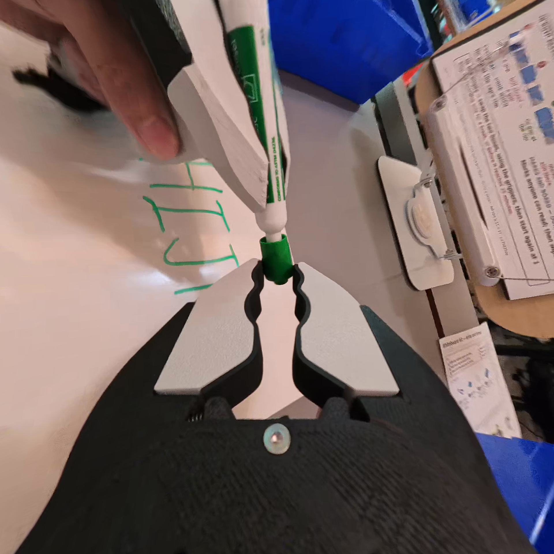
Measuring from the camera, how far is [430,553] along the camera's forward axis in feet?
0.120

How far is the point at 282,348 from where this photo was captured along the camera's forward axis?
0.203 m

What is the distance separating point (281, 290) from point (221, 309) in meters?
0.128

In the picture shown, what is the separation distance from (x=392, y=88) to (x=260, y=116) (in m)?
0.553

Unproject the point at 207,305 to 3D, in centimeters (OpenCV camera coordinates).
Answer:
(-2.8, 1.1, 9.3)

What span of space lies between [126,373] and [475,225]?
316 millimetres

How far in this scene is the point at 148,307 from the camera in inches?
6.04

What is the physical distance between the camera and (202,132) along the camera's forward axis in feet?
0.289

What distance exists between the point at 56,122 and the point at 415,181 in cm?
49.2

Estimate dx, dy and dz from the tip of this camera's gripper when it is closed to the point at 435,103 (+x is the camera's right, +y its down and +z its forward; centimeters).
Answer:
(17.5, -18.3, 11.1)

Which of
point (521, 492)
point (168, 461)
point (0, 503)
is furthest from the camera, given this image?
point (521, 492)

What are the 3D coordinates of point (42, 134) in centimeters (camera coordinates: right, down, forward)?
(-14.4, -8.7, 14.2)

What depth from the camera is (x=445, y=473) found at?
4.6 centimetres

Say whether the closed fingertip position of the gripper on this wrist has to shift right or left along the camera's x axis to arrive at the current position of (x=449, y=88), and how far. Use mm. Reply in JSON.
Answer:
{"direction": "right", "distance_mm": 187}

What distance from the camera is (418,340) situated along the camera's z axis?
1.074ft

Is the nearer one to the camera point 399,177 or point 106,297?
point 106,297

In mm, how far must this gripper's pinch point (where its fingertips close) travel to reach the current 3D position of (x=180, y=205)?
96

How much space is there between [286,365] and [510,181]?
0.967 feet

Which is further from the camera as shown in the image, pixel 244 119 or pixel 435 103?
pixel 435 103

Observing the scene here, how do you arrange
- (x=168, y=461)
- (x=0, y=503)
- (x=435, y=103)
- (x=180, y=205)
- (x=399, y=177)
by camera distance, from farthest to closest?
(x=399, y=177), (x=435, y=103), (x=180, y=205), (x=0, y=503), (x=168, y=461)

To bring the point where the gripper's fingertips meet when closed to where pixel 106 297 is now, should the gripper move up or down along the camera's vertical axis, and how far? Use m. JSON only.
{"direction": "down", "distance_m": 0.020}

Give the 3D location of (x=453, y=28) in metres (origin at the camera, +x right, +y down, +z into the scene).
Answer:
(0.957, -1.347, 1.260)

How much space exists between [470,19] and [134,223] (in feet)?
8.323

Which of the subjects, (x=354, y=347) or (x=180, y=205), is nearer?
(x=354, y=347)

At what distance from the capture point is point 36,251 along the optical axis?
5.08 inches

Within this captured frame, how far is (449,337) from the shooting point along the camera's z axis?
1.241 ft

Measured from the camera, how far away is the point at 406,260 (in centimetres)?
35.1
